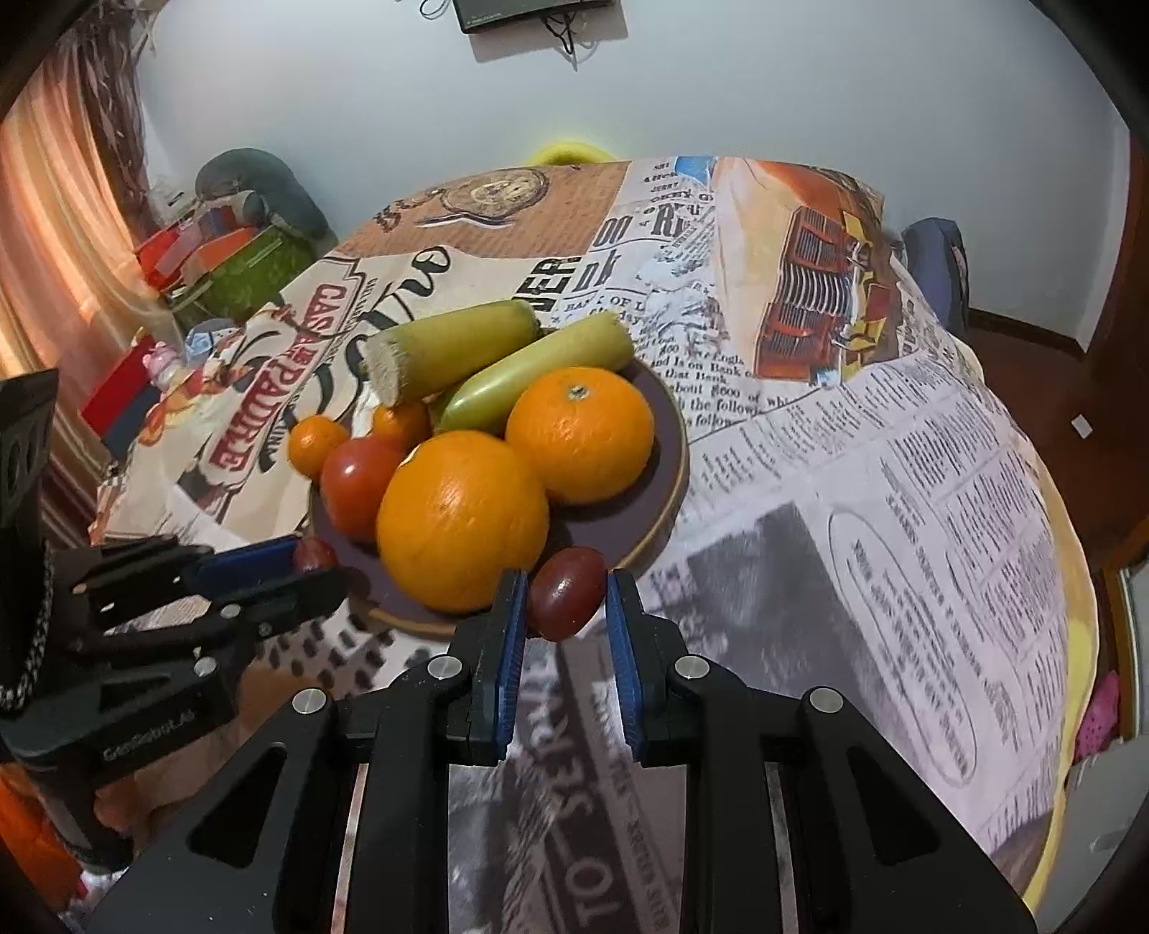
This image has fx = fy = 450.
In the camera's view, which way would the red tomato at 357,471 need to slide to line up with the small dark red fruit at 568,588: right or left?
right
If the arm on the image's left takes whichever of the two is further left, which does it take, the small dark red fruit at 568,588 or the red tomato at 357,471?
the red tomato
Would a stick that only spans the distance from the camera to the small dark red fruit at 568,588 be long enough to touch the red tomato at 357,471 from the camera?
no
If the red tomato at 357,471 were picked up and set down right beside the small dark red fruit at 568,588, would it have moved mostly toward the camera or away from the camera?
toward the camera
